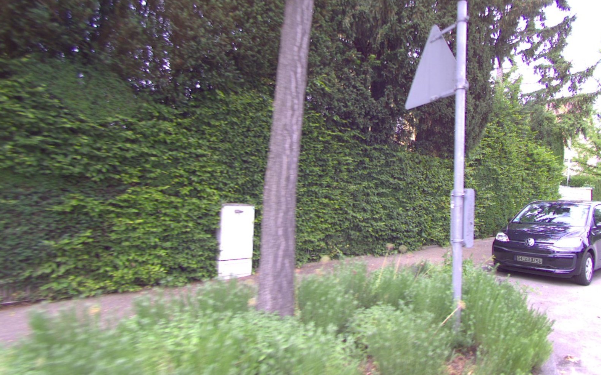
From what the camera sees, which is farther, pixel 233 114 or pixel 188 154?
pixel 233 114

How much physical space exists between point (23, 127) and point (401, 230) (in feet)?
23.2

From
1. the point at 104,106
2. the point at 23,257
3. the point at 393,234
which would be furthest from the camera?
the point at 393,234

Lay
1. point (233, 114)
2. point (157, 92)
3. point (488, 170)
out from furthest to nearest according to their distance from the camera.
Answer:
point (488, 170) > point (233, 114) > point (157, 92)

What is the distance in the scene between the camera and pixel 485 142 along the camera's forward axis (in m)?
11.3

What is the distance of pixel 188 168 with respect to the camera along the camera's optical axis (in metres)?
5.44

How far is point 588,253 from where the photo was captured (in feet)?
21.2

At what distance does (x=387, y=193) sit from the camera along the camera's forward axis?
27.2 ft

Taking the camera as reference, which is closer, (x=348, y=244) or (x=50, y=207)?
(x=50, y=207)

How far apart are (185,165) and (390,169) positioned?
458 centimetres

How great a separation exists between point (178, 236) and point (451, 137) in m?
6.91

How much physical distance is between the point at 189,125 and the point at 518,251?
6130 millimetres

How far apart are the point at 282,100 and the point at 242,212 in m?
3.55

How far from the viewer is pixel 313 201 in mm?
7095

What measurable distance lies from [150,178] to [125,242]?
0.86 meters

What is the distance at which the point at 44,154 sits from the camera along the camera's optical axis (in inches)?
177

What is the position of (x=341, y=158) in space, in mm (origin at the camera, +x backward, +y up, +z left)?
(-7349, 541, -811)

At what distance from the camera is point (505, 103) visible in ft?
41.1

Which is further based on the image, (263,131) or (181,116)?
(263,131)

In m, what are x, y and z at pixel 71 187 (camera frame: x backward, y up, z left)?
(-4.68, 0.00, 2.74)

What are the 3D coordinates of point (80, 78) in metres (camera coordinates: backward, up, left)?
(-4.67, 1.25, 2.61)

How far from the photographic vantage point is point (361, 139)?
7912mm

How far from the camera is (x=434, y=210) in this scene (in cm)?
943
